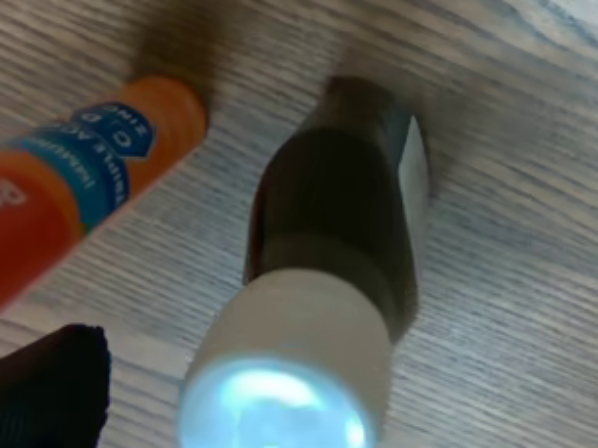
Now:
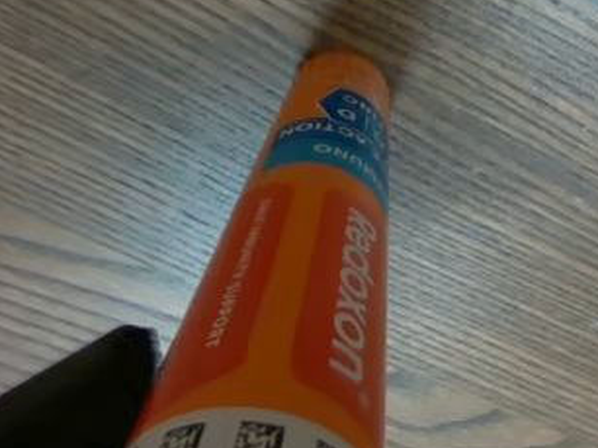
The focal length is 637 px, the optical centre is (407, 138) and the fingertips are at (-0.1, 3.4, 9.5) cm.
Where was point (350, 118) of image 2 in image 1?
[91, 120]
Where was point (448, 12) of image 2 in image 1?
[242, 33]
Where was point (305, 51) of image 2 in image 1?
[127, 80]
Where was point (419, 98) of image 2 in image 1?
[233, 115]
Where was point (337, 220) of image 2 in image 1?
out of view
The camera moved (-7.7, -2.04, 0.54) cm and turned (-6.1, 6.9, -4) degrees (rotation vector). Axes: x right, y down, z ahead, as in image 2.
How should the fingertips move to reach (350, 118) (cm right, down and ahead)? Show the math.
Match in image 1: (91, 120)
Lens distortion: small
Corrected for the turn = (91, 120) rotated by (6.1, -6.9, 4) degrees = (-11, 21)
Disparity in x = -11 − 350 = -361 px
Pixels from centre = -11 − 407 = -418 px
Depth = (focal length × move right − pixels from centre × move ahead) / disparity = (637 × (-7.7) − (-418) × 0.54) / (-361) = (-4904.9 − (-225.72)) / (-361) = -4679.18 / (-361) = 13.0 cm
Right of the camera = (x − centre x) × depth / focal length = (350 − 407) × 13.0 / 637 = -1.2 cm
Down from the camera = (y − centre y) × depth / focal length = (118 − 138) × 13.0 / 637 = -0.4 cm
From the fingertips = (right, down, depth) − fingertips = (-1.2, -0.4, 13.0) − (-0.1, 3.4, 9.5) = (-1.1, -3.8, 3.5) cm
Between the fingers? no
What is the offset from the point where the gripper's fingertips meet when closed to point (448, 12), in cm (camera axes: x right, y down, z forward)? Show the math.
Match in image 1: (242, 33)
Lens distortion: small
Corrected for the turn = (242, 33) rotated by (6.1, -6.9, 4) degrees = (163, -59)
Disparity in x = 163 − 448 = -285 px
Pixels from centre = 163 − 407 = -244 px
Depth = (focal length × move right − pixels from centre × move ahead) / disparity = (637 × (-7.7) − (-244) × 0.54) / (-285) = (-4904.9 − (-131.76)) / (-285) = -4773.14 / (-285) = 16.7 cm
Right of the camera = (x − centre x) × depth / focal length = (448 − 407) × 16.7 / 637 = 1.1 cm
Down from the camera = (y − centre y) × depth / focal length = (12 − 138) × 16.7 / 637 = -3.3 cm
From the fingertips = (right, down, depth) − fingertips = (1.1, -3.3, 16.7) − (-0.1, 3.4, 9.5) = (1.2, -6.7, 7.2) cm
Between the fingers? no
